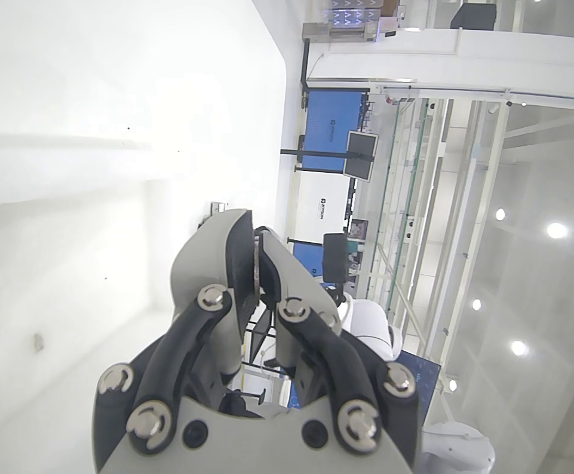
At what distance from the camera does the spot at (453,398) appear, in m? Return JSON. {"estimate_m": 5.24}
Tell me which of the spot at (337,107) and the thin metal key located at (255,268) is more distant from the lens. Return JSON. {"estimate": "spot at (337,107)"}
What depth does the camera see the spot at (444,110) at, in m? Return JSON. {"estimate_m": 4.71}
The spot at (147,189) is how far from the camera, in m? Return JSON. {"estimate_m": 0.25}
